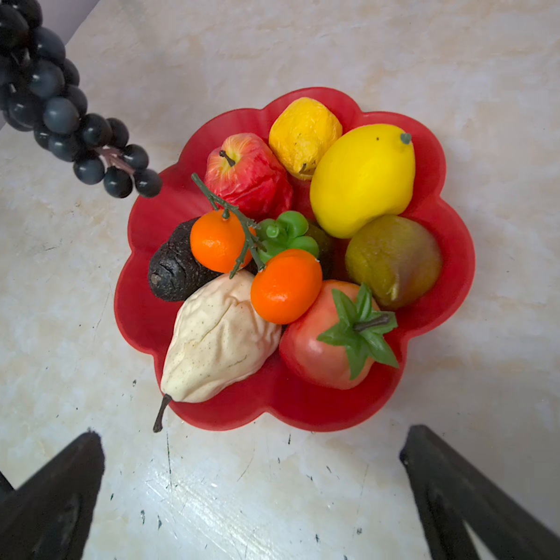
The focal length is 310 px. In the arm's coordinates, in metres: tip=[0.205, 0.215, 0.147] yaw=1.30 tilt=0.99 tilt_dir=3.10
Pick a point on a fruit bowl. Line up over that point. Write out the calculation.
Fruit bowl: pixel (317, 409)
Where the gripper would land: (323, 449)
Error right in the picture ≈ 0.005 m
Error up in the picture ≈ 0.018 m
Picture right, in the arm's axes = (cos(yaw), sin(yaw)) = (cos(1.30), sin(1.30)) = (0.267, 0.964)
Picture up, in the arm's axes = (-sin(yaw), cos(yaw)) = (-0.964, 0.267)
Move = error right × picture right + error up × picture up = 0.005 × (0.267, 0.964) + 0.018 × (-0.964, 0.267) = (-0.016, 0.010) m
Goal = tip + move = (0.205, 0.215) + (-0.016, 0.010) = (0.189, 0.225) m
Distance to move = √((-0.016)² + 0.010²) = 0.019 m
Lined up already (within 0.02 m)? 0.019 < 0.02, so yes
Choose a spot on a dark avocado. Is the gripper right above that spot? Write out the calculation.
Dark avocado: pixel (177, 275)
Where the gripper would land: (323, 449)
Error right in the picture ≈ -0.081 m
Error up in the picture ≈ 0.100 m
Picture right, in the arm's axes = (cos(yaw), sin(yaw)) = (cos(1.30), sin(1.30)) = (0.267, 0.964)
Picture up, in the arm's axes = (-sin(yaw), cos(yaw)) = (-0.964, 0.267)
Move = error right × picture right + error up × picture up = -0.081 × (0.267, 0.964) + 0.100 × (-0.964, 0.267) = (-0.118, -0.051) m
Goal = tip + move = (0.205, 0.215) + (-0.118, -0.051) = (0.087, 0.164) m
Distance to move = √((-0.118)² + (-0.051)²) = 0.129 m
Lined up (within 0.02 m)? 0.129 ≥ 0.02, so no
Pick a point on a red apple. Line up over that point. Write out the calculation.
Red apple: pixel (245, 171)
Where the gripper would land: (323, 449)
Error right in the picture ≈ -0.029 m
Error up in the picture ≈ 0.168 m
Picture right, in the arm's axes = (cos(yaw), sin(yaw)) = (cos(1.30), sin(1.30)) = (0.267, 0.964)
Picture up, in the arm's axes = (-sin(yaw), cos(yaw)) = (-0.964, 0.267)
Move = error right × picture right + error up × picture up = -0.029 × (0.267, 0.964) + 0.168 × (-0.964, 0.267) = (-0.170, 0.017) m
Goal = tip + move = (0.205, 0.215) + (-0.170, 0.017) = (0.035, 0.232) m
Distance to move = √((-0.170)² + 0.017²) = 0.171 m
Lined up already (within 0.02 m)? 0.171 ≥ 0.02, so no
